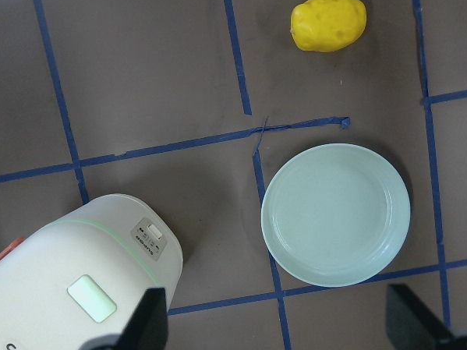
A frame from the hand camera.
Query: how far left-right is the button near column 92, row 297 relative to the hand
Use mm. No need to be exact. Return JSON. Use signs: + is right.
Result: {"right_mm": -153}
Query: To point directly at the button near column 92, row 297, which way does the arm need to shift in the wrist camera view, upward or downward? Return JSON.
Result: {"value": "down"}
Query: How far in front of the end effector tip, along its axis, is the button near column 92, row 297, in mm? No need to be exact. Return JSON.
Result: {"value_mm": 160}
